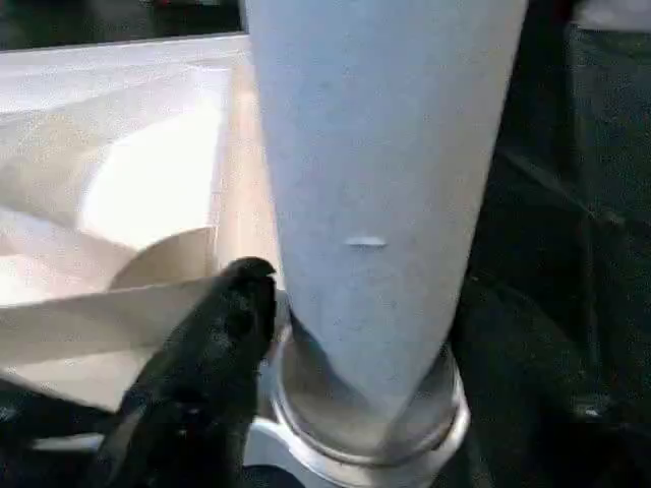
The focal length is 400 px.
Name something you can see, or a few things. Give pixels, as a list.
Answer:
- round socket (356, 447)

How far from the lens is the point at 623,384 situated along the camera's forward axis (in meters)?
0.208

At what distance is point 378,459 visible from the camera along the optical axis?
0.102 metres
